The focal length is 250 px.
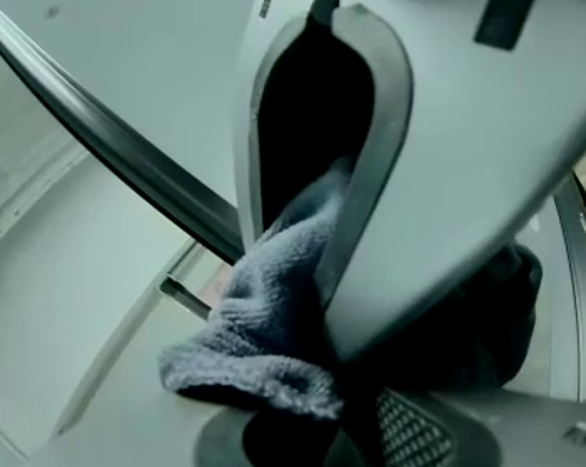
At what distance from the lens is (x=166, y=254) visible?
1.747m

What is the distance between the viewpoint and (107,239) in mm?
1603

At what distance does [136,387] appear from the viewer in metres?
1.406

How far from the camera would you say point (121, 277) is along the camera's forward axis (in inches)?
61.55

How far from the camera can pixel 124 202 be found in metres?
1.725

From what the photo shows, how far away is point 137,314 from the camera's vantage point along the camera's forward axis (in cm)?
159.0

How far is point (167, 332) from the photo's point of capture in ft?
5.386

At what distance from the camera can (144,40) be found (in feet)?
5.258
